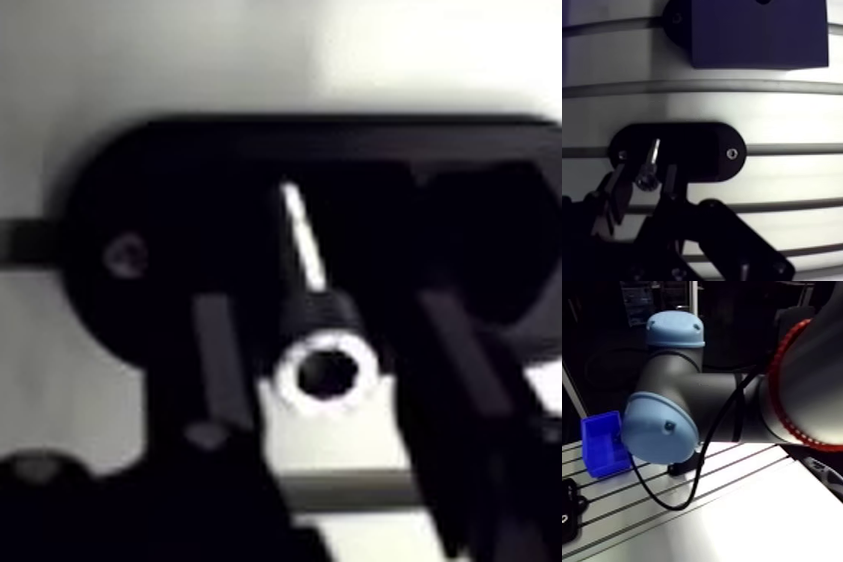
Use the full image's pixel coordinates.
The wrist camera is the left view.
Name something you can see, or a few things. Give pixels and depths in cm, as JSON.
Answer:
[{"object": "black plate", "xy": [162, 188], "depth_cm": 21.1}]

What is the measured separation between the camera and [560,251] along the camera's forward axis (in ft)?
0.699

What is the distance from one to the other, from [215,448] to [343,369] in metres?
0.047

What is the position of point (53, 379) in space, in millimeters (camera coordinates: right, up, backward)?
(-41, -18, -226)

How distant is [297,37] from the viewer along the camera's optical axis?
0.216 metres

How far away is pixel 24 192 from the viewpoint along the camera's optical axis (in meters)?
0.216

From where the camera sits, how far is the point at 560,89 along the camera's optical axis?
0.741 ft

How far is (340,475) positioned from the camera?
0.246m

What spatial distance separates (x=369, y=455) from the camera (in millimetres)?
243

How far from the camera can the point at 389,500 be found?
248mm

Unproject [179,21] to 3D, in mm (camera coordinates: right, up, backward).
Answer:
(-17, 44, -212)

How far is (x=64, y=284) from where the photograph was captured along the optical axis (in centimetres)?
21.3
